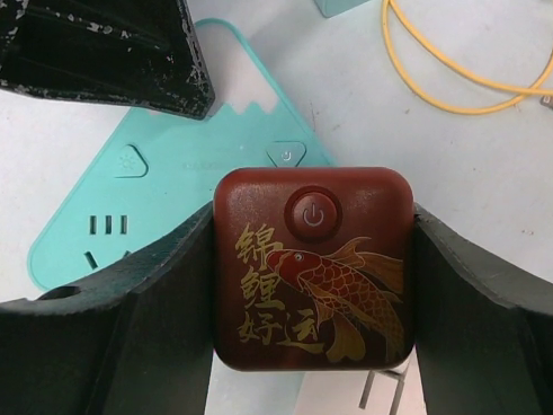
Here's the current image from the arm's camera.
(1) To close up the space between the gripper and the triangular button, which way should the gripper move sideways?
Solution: left
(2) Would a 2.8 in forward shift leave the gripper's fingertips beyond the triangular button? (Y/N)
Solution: Y
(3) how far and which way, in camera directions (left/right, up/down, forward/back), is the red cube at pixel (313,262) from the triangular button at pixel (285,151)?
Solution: 0.5 in to the right; 1.3 in down; 2.2 in back
